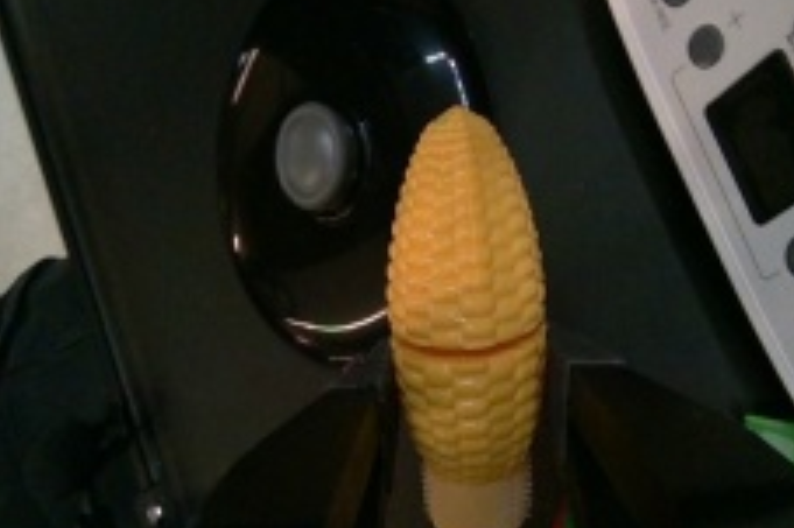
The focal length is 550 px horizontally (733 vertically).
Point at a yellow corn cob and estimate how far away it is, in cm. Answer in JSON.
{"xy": [463, 270], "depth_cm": 11.3}
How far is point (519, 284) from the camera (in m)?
0.12
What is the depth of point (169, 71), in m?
0.25
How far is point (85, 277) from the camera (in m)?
0.27
